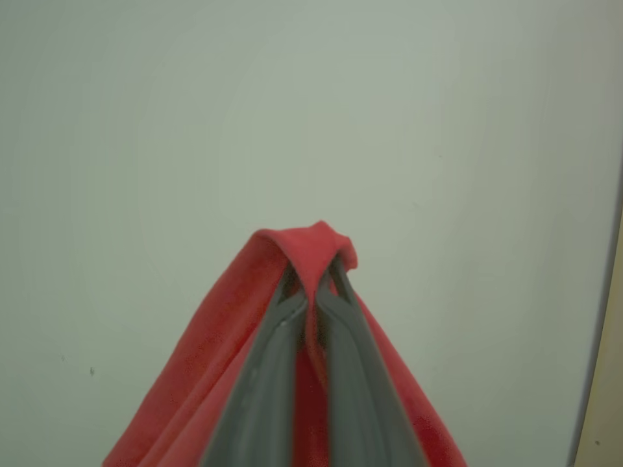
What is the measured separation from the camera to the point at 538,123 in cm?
57.1

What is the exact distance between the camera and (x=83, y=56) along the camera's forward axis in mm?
332

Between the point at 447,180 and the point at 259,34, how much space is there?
14.38 inches

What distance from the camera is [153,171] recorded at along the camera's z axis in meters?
0.363

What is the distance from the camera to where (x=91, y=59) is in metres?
0.334

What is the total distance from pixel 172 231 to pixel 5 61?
0.239 meters

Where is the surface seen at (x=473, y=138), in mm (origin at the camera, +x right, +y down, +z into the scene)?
(273, -161, 539)

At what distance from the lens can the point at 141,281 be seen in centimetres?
35.7

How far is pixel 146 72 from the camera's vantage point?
0.357m

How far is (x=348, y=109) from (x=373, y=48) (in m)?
0.102

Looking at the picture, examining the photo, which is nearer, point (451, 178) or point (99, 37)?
point (99, 37)

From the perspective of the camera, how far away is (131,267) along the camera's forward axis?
35.1 cm

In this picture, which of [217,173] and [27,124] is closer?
[27,124]

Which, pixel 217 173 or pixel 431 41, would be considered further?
pixel 431 41

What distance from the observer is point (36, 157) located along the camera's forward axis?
12.20 inches

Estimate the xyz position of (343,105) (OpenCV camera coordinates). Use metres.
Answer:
(0.048, -0.192, 0.482)

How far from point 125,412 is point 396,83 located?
1.927 ft
